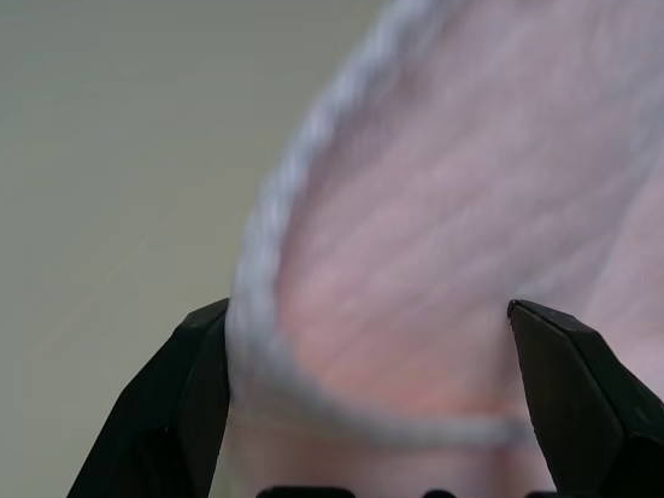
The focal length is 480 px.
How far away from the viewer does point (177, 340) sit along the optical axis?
0.095 meters

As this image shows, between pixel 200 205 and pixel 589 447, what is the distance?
0.252 metres

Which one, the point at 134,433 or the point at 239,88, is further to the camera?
the point at 239,88

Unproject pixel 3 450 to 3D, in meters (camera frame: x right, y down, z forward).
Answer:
(-0.139, 0.085, 0.196)

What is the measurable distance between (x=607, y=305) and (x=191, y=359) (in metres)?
0.128

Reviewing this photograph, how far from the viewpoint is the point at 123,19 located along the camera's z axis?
18.61 inches

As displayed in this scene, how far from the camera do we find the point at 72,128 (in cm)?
35.1

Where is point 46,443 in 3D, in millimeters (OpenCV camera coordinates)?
(-121, 82, 197)

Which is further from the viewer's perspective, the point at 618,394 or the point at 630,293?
the point at 630,293

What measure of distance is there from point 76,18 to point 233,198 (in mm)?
331

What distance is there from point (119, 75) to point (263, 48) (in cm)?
12.3

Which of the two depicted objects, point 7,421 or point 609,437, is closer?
point 609,437

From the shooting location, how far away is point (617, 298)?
14.8 centimetres

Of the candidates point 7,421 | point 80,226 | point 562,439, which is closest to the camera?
point 562,439

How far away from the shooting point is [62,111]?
0.368 m

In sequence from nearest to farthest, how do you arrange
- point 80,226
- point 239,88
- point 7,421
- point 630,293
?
point 630,293 < point 7,421 < point 80,226 < point 239,88

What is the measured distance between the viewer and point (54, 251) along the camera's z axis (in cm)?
27.0

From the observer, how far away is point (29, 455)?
19.4 cm

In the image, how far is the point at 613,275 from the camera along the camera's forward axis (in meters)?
0.147

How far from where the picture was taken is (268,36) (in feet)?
1.436

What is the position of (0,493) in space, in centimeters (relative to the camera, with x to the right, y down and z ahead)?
(-13.2, 9.7, 18.4)

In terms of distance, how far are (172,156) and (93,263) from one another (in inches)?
3.84

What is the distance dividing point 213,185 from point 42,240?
104mm
